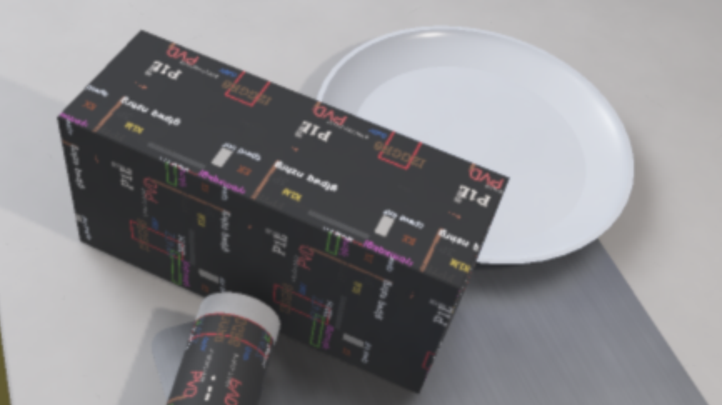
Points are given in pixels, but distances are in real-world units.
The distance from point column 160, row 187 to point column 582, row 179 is 345 mm.
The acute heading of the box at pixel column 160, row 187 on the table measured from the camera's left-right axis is 23°.
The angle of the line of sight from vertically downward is 40°.
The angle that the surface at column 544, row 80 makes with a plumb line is 62°.
